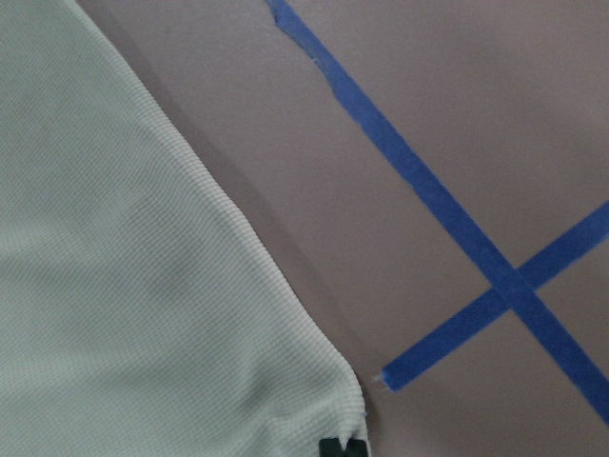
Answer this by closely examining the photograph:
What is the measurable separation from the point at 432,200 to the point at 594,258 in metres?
0.059

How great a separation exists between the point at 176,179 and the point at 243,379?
8.5 cm

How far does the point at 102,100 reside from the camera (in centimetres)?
19.7

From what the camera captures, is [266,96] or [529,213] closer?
[529,213]

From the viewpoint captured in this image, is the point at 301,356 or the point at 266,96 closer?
the point at 301,356

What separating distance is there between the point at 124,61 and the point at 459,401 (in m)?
0.197

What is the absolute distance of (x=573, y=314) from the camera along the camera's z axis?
0.156m

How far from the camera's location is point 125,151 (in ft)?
0.632

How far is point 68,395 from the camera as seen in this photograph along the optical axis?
0.190m

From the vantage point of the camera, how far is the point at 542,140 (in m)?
0.162

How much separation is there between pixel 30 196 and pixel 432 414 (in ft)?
0.650

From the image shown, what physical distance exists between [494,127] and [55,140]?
0.624 ft

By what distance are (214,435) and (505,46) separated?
18.9 centimetres

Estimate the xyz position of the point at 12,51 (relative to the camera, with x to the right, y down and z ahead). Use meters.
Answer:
(-0.142, -0.085, 0.212)

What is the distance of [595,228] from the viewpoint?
6.17 inches

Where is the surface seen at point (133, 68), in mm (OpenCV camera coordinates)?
(-78, -72, 200)

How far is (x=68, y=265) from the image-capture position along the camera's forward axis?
0.195 metres

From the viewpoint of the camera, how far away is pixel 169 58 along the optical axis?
19.6cm

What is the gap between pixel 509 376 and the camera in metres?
0.159

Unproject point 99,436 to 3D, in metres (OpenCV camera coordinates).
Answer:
(-0.087, 0.089, 0.186)
